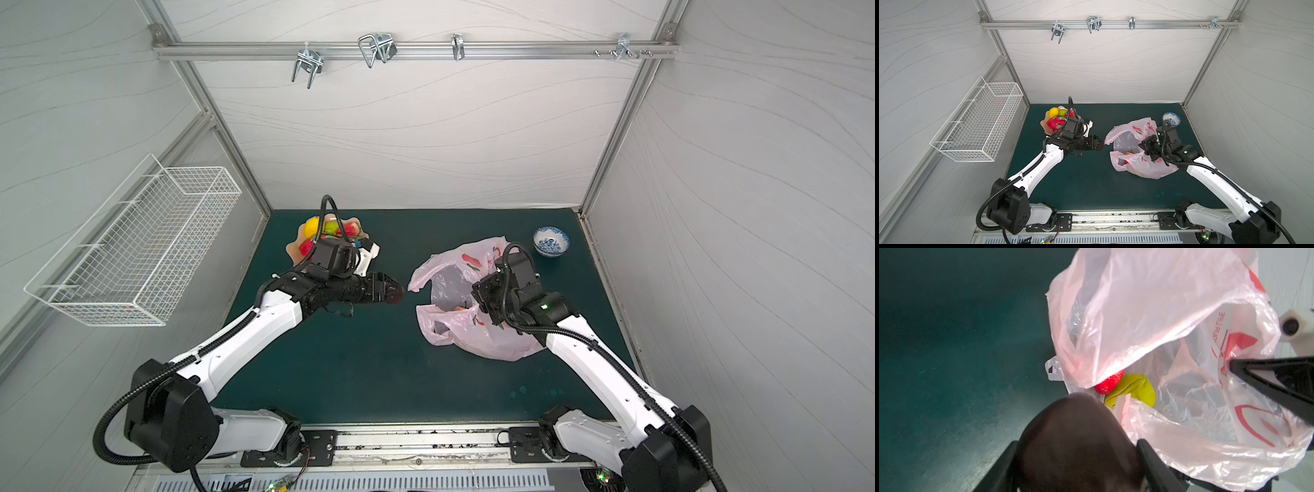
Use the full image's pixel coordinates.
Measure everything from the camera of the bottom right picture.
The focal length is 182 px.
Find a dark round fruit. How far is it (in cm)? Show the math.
Location: (1077, 447)
Endpoints: (1017, 455), (1138, 455)
Span in the image = 1138 - 1017 = 121 px
Actual span ≈ 5.2 cm
Depth = focal length · actual span / span in the image = 182 · 5.2 / 121 = 7.8 cm
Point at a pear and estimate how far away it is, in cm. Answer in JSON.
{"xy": [1136, 388], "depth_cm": 31.6}
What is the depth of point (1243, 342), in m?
0.19
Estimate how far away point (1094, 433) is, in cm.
7.6
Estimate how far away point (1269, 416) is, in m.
0.18
